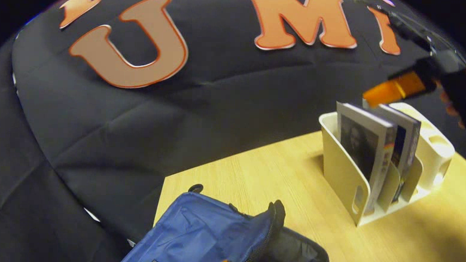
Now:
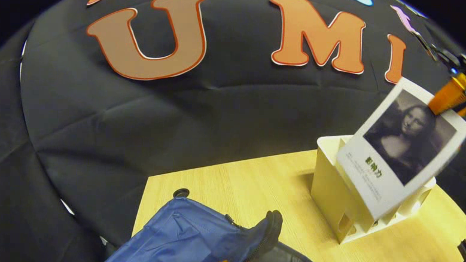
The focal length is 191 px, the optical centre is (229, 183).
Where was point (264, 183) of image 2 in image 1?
[276, 170]
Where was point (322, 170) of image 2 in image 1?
[329, 151]
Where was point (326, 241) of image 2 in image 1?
[343, 224]
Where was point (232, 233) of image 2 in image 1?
[237, 222]
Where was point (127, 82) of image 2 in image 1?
[123, 92]
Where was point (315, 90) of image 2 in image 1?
[311, 69]
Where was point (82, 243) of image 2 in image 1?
[109, 247]
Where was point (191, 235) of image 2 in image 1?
[197, 227]
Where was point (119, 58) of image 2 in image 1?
[109, 71]
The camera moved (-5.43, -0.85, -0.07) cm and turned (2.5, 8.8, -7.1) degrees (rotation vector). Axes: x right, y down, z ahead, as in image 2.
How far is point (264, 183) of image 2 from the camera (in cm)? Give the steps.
In image 1: (276, 170)
Lens distortion: small
Corrected for the turn = (276, 170) rotated by (-2.5, -8.8, 7.1) degrees = (247, 183)
Parallax in x = 247 - 264 = -17 px
Pixels from centre = 247 - 229 = 18 px
Depth = (focal length × move right - pixels from centre × move ahead) / parallax = (191 × (-5.43) - 18 × (-0.07)) / (-17) = (-1037.13 - (-1.26)) / (-17) = -1035.87 / (-17) = 60.9 cm
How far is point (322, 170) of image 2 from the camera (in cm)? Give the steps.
In image 1: (329, 151)
Lens distortion: too large to triangulate
Depth ≈ 45.7 cm
